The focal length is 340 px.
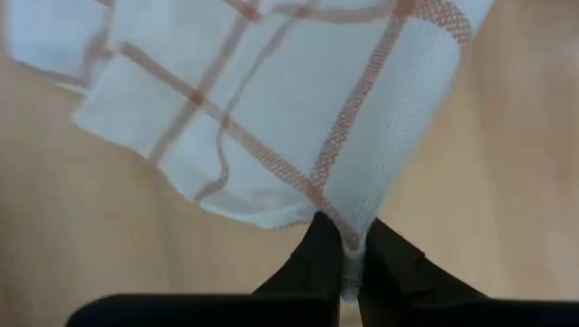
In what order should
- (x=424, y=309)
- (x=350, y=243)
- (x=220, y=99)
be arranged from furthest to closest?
(x=220, y=99) → (x=350, y=243) → (x=424, y=309)

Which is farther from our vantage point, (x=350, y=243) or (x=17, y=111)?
(x=17, y=111)

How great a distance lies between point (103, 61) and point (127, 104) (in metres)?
0.03

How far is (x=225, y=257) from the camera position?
22.0 cm

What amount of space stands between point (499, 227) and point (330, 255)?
0.639ft

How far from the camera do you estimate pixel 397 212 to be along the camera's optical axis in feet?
0.71

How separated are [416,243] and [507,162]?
8.0cm

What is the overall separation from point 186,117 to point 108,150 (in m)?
0.06

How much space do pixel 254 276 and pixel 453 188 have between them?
14.2 cm

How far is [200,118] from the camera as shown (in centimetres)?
21.5

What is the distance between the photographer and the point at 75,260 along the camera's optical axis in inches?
8.71

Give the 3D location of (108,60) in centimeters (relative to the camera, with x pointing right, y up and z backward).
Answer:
(-11.2, 6.4, -21.7)

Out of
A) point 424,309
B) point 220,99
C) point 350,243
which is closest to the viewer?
point 424,309

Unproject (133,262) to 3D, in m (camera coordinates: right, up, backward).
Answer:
(-0.100, -0.063, -0.221)

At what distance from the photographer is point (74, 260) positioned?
221 mm

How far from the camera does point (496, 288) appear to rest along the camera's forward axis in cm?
21.7

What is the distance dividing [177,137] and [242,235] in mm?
74

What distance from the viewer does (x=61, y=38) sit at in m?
0.22

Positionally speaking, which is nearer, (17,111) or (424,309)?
(424,309)

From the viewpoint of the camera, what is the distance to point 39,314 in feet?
0.73

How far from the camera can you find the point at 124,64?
0.22 m

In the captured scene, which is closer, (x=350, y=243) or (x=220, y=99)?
(x=350, y=243)

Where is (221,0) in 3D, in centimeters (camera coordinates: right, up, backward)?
(-4.2, 10.2, -21.8)
